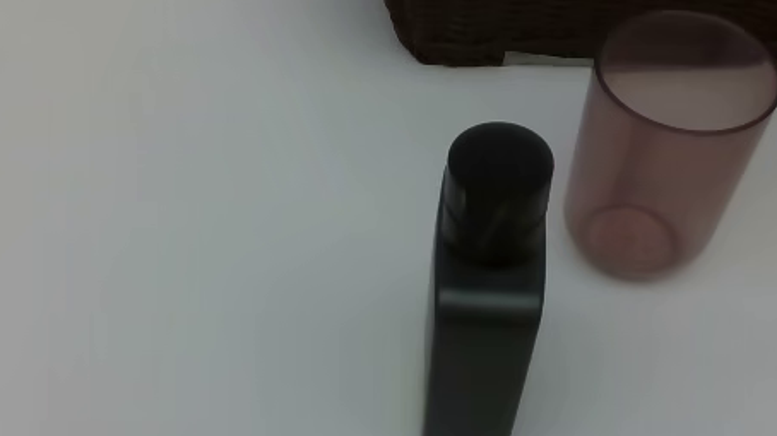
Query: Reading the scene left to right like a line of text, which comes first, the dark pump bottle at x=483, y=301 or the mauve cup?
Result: The dark pump bottle
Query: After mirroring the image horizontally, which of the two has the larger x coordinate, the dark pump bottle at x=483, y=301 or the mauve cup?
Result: The dark pump bottle
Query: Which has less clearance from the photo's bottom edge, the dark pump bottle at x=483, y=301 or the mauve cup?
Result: The dark pump bottle
